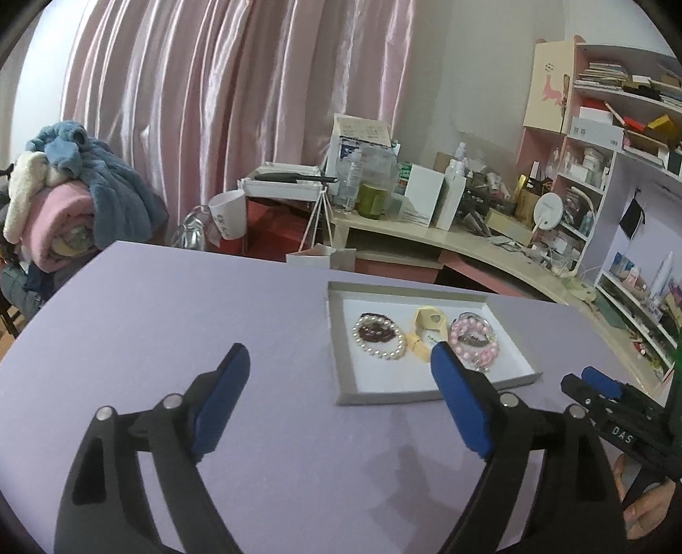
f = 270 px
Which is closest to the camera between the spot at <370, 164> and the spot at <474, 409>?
spot at <474, 409>
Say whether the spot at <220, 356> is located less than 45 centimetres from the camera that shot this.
yes
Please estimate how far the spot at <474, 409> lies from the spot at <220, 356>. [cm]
27.0
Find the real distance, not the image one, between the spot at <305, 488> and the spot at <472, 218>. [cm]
102.6
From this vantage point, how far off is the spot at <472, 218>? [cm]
93.9
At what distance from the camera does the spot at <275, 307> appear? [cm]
36.0
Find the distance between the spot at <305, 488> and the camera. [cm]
16.6
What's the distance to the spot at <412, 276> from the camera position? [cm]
86.8
